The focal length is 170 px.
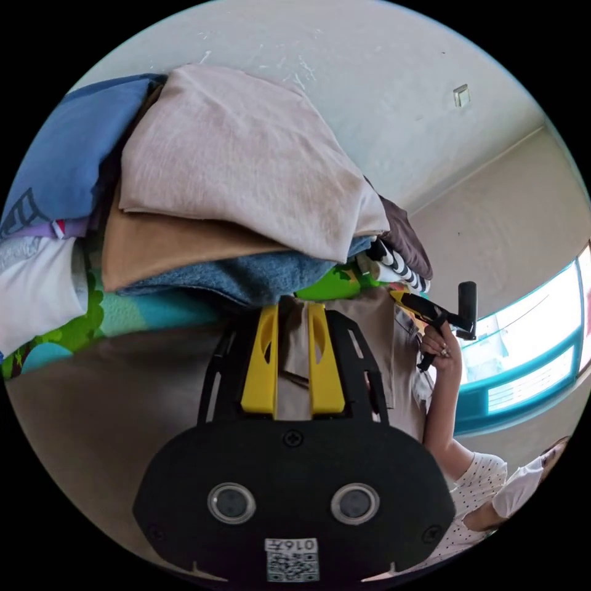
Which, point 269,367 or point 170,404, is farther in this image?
point 170,404

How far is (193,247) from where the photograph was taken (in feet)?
0.339

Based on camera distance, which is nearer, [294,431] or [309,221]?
[294,431]

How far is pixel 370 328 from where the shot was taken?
31.0cm

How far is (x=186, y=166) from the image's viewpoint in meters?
0.079

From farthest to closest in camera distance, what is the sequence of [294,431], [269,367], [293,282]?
[293,282] > [269,367] > [294,431]

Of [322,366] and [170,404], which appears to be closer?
[322,366]

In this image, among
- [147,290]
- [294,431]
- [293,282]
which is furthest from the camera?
[293,282]

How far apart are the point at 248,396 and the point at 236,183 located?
0.128 meters

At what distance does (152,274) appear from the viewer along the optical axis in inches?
3.43

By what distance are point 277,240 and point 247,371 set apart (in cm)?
9.1

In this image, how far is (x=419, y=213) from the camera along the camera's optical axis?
4.238 feet

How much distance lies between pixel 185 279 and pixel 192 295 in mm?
71

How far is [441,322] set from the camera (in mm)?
298

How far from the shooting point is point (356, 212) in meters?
0.160

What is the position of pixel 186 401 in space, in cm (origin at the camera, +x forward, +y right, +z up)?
(12.6, -10.7, -9.5)

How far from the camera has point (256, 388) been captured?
6.7cm

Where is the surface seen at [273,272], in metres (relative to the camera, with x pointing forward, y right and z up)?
(0.153, -0.023, 0.026)

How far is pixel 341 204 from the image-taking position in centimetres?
15.0

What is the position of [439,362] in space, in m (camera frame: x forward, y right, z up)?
(0.303, 0.321, -0.140)

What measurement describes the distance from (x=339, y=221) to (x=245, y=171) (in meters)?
0.091

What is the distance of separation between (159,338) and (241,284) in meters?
0.105

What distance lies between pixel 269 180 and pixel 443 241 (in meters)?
1.793
